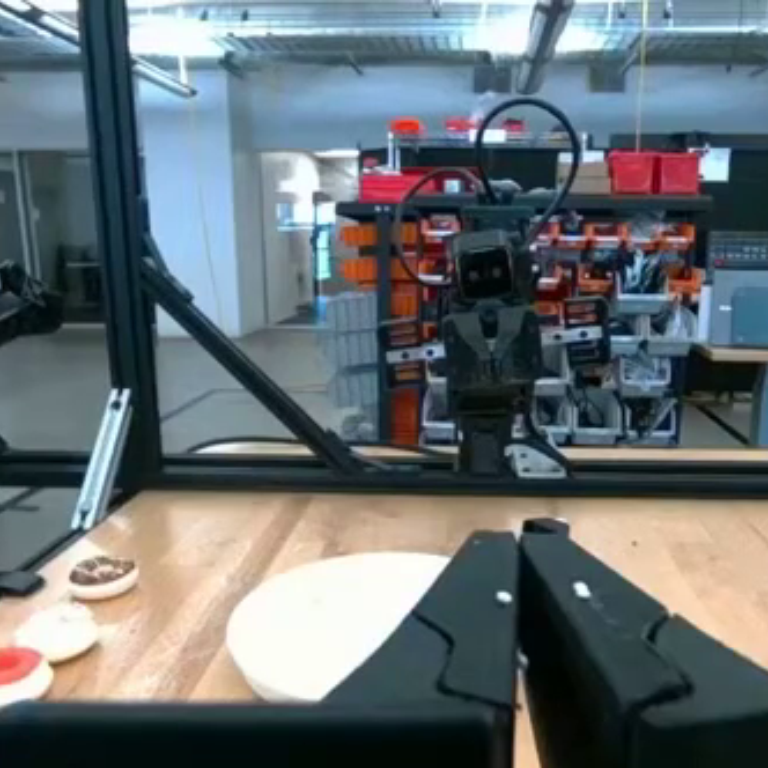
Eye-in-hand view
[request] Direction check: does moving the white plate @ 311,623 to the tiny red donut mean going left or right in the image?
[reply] Left
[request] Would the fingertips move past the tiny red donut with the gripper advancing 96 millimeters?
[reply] No
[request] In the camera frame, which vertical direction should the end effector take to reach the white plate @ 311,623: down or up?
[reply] Down
